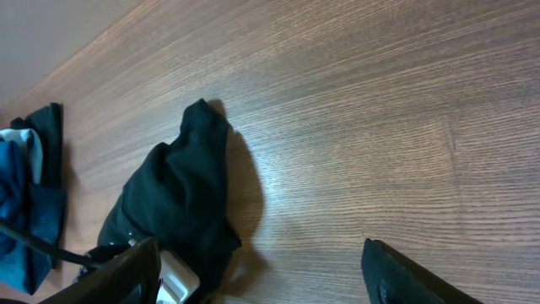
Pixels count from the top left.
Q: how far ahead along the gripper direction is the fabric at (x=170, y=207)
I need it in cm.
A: 14.1 cm
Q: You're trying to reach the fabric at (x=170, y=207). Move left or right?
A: left
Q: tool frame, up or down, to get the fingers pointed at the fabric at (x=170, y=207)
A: down
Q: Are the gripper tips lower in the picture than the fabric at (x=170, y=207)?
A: yes
